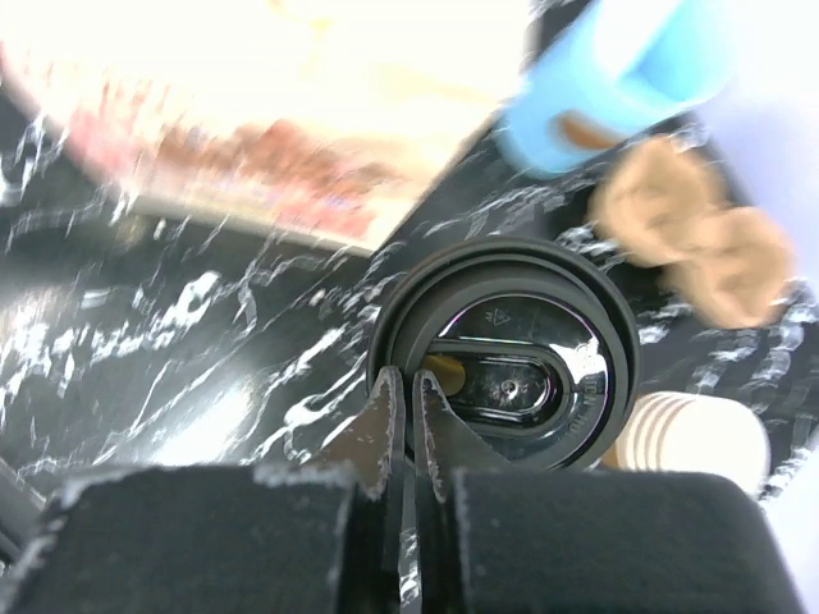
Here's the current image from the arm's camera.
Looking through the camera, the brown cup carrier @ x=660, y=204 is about 19.9 inches away.
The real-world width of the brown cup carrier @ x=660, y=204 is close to 3.8 inches.
